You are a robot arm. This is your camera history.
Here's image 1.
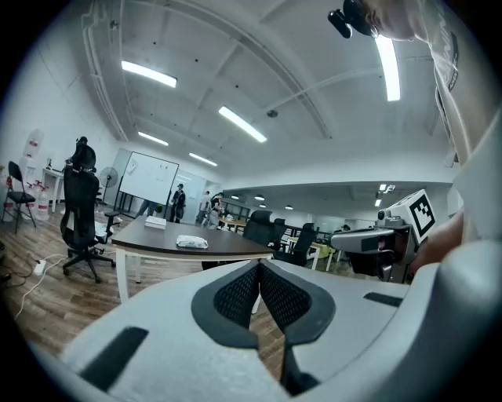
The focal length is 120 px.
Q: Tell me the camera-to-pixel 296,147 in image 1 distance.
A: Around 11 ft.
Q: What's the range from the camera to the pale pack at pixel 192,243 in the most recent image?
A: Around 2 ft.
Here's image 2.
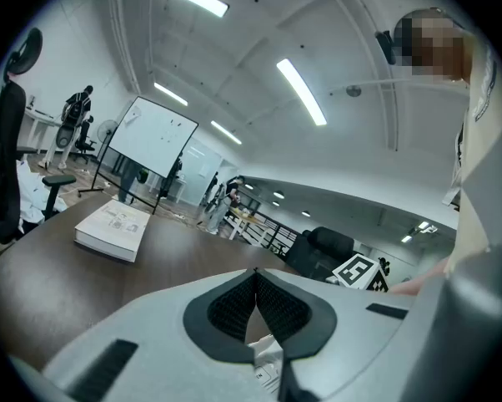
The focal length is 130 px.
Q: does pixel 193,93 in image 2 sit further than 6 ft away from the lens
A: Yes.
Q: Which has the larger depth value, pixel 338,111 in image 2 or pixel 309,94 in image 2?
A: Pixel 338,111 in image 2.
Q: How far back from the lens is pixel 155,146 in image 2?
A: Around 5 ft.
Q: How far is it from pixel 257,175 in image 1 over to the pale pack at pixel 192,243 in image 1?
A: Around 13 ft.
